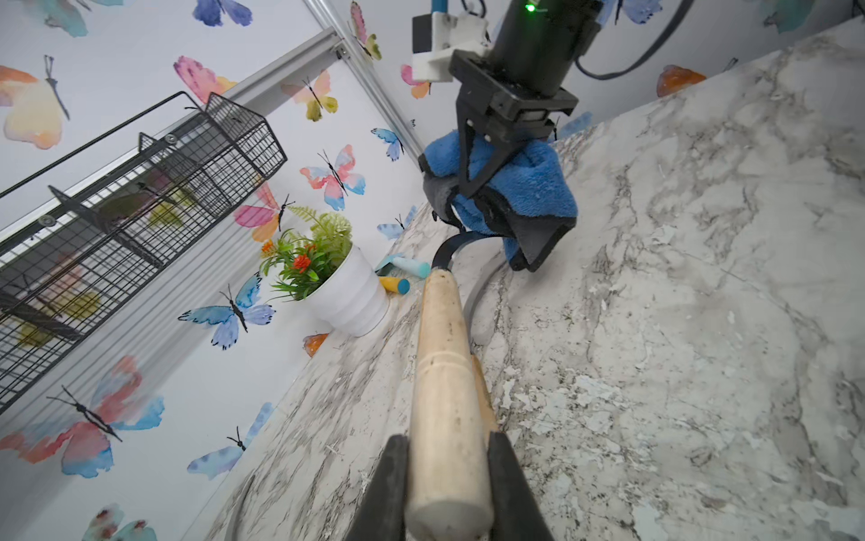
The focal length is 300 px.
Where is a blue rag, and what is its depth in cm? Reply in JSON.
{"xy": [524, 207], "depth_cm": 23.3}
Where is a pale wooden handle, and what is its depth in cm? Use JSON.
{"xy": [448, 506], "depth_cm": 6.3}
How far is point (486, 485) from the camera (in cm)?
6.8
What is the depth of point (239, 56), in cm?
55.7
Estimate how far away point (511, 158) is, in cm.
22.9
